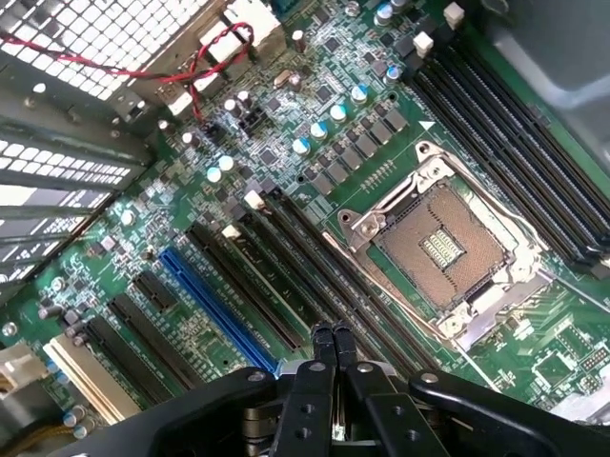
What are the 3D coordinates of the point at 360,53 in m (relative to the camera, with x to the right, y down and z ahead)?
(0.031, -0.097, 0.203)

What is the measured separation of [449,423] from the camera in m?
0.10

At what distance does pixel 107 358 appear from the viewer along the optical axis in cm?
22.1

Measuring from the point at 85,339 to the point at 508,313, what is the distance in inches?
9.32

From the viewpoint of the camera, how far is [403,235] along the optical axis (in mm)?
203

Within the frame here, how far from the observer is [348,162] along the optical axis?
0.20 metres

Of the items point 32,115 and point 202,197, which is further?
point 202,197

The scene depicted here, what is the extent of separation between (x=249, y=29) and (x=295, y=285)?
0.431 feet

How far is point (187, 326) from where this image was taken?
217 mm

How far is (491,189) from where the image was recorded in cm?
20.2

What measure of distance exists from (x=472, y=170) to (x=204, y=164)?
0.483ft

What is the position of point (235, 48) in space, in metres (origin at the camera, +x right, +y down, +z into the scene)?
(-0.033, -0.089, 0.179)

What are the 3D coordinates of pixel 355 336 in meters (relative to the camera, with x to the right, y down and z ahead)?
(0.028, 0.057, 0.206)

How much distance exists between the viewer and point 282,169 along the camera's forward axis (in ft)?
0.68

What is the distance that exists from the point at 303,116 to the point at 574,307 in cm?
18.1

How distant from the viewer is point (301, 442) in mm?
72

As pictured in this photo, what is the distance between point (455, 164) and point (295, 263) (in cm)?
10.0

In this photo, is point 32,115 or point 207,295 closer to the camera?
point 32,115

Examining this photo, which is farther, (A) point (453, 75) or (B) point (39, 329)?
(B) point (39, 329)

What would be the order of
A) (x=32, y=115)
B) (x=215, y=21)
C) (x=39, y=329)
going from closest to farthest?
1. (x=32, y=115)
2. (x=215, y=21)
3. (x=39, y=329)

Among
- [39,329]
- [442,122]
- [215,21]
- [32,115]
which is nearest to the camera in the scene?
[32,115]

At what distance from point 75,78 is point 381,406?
16.3 centimetres

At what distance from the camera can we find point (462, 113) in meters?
0.20
